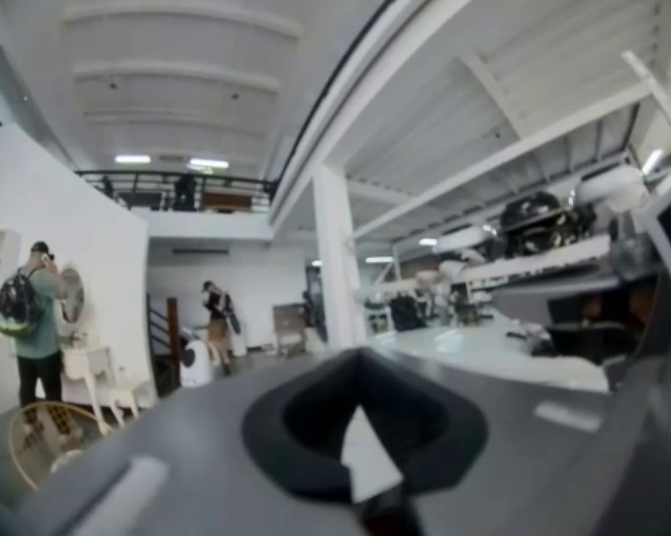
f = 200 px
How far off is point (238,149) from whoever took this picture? Depth: 17.6 feet.
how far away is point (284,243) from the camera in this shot Roughly 14.8 feet from the viewpoint.
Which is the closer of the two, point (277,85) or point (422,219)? Should be point (422,219).
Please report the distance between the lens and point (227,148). 17.2 feet or so.
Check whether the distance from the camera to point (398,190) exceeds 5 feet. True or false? true
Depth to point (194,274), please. Close to 12.7 feet.
